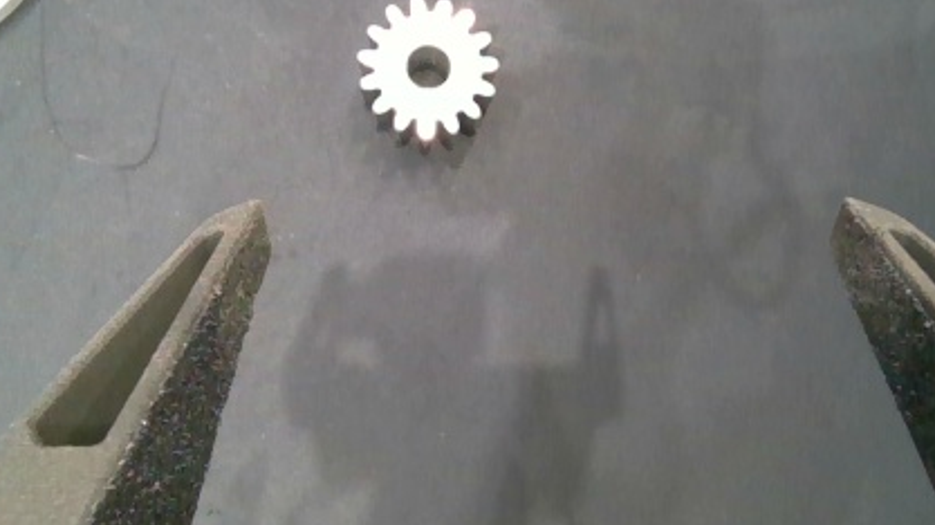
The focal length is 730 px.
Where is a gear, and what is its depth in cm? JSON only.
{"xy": [424, 61], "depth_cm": 27.2}
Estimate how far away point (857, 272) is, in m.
0.118
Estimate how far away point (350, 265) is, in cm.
28.7
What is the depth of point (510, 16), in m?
0.293
